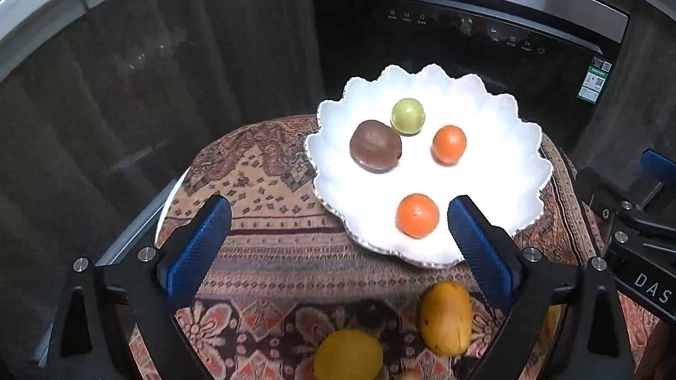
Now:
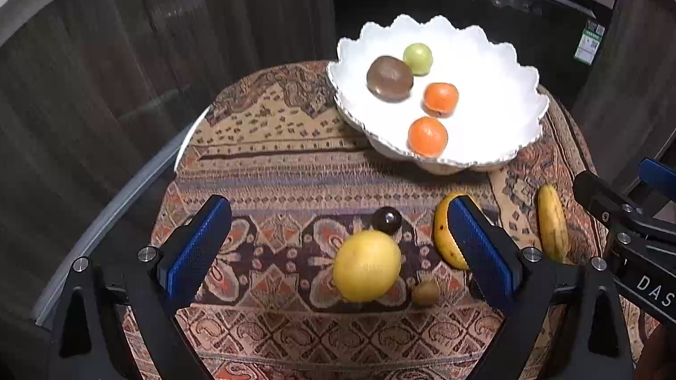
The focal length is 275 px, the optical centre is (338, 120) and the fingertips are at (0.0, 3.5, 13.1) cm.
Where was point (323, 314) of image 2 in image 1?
out of view
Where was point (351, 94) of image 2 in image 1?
[332, 169]
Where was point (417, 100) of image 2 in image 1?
[409, 163]
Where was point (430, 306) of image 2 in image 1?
out of view
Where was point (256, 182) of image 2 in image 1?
[236, 265]
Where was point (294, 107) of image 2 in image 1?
[273, 177]
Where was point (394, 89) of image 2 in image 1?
[380, 160]
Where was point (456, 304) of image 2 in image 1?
out of view
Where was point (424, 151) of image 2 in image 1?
[413, 233]
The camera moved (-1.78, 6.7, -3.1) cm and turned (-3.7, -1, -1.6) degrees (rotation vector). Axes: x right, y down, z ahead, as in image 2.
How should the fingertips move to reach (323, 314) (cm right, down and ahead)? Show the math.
In image 1: out of view, so can't triangulate
Depth by eye ≈ 19.2 cm
Right of the camera ≈ -1.3 cm
Down from the camera ≈ 16.6 cm
Offset = (right, down, depth) - fingertips = (-1.3, 16.6, 19.2) - (0.0, 3.5, 13.1) = (-1.3, 13.1, 6.1) cm
If I closed now, would that point be between the fingertips? no
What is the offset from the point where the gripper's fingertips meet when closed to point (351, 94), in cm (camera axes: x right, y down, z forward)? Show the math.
In image 1: (332, 169)
Lens distortion: small
Corrected for the turn = (332, 169) rotated by (3.7, 1, 1.6) degrees = (336, 151)
Shift in y = 151 - 94 = 57 px
Pixels from centre = 151 - 120 = 31 px
Depth = (focal length × move down - pixels from centre × move ahead) / shift = (275 × 6.7 - 31 × (-3.1)) / 57 = (1842.5 - (-96.1)) / 57 = 1938.6 / 57 = 34.0 cm
Right of the camera = (x - centre x) × depth / focal length = (351 - 338) × 34.0 / 275 = 1.6 cm
Down from the camera = (y - centre y) × depth / focal length = (94 - 120) × 34.0 / 275 = -3.2 cm
Offset = (right, down, depth) - fingertips = (1.6, -3.2, 34.0) - (0.0, 3.5, 13.1) = (1.6, -6.7, 20.9) cm
If I closed now, would that point be between the fingertips? no
